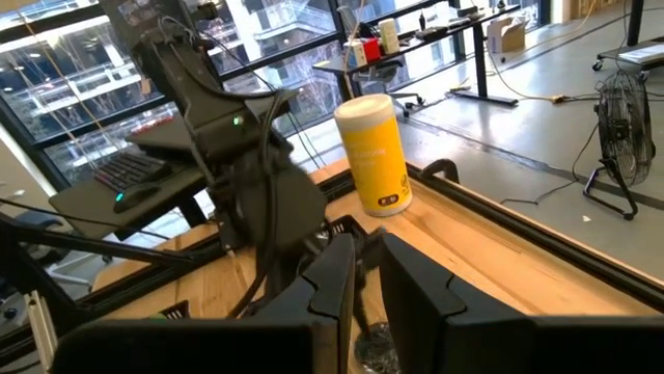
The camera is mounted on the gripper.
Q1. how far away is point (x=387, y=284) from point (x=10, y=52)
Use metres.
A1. 4.07 m

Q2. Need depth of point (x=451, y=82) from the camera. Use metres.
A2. 3.73 m

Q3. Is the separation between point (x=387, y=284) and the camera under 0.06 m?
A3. no

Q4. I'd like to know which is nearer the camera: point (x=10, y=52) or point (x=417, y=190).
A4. point (x=417, y=190)

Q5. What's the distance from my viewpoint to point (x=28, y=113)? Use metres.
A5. 2.97 m

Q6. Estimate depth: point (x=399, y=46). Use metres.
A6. 2.43 m

